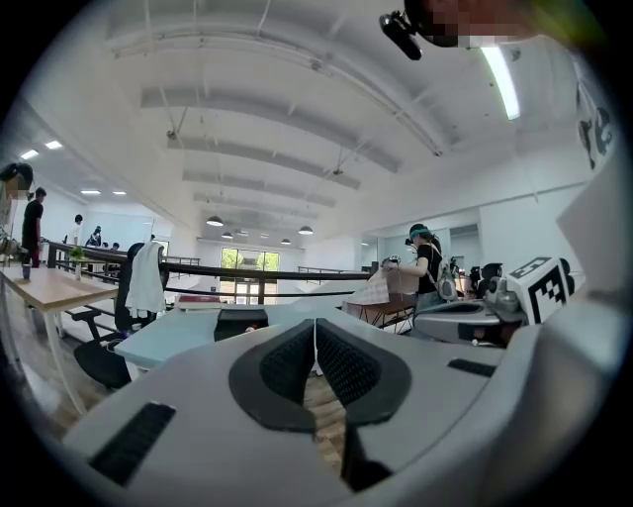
(1) From the camera, how far is the point at x=270, y=167 in m?
Solution: about 3.93 m
(2) From the camera, how far is the box at pixel x=240, y=321 in m?
Solution: about 0.64 m
(3) From the camera, how far is the point at x=440, y=186 in m?
Solution: about 2.80 m
